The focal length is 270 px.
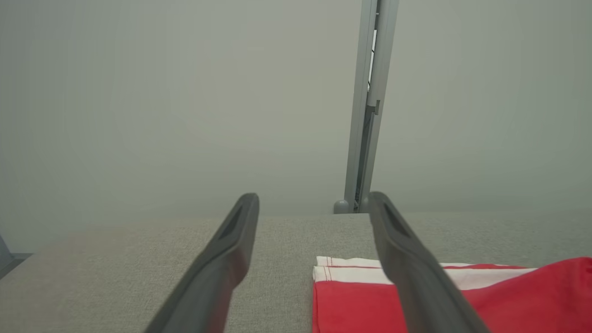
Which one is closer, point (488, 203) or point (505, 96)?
point (505, 96)

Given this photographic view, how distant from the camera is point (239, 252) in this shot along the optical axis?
0.078 metres

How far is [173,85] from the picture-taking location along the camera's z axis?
626 millimetres

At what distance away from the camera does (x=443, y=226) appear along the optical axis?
0.402 meters

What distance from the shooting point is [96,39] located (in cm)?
59.2

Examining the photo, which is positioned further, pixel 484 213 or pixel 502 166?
pixel 502 166

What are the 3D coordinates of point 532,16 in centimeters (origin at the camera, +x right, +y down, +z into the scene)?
(51.9, -33.3, 56.0)

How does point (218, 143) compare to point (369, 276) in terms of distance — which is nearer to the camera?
point (369, 276)

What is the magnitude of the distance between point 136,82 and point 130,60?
44 millimetres

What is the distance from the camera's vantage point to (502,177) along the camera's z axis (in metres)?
0.704

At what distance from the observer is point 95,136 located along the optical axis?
671 mm

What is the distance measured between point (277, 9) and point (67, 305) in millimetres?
575

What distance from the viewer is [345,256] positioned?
12.97 inches

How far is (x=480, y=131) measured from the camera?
659mm

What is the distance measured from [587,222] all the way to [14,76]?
1164 mm

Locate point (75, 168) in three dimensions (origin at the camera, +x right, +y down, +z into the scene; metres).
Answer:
(-0.543, 0.005, 0.703)

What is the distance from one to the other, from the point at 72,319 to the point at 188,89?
48.6 centimetres

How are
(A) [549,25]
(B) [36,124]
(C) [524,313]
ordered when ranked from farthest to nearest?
1. (B) [36,124]
2. (A) [549,25]
3. (C) [524,313]

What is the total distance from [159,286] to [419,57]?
2.106ft

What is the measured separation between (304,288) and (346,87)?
471mm

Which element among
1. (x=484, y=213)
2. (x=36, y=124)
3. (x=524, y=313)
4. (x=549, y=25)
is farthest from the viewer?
(x=36, y=124)

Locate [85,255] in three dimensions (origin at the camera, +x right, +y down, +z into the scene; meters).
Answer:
(-0.272, 0.114, 0.360)

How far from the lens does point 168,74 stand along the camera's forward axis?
24.30 inches
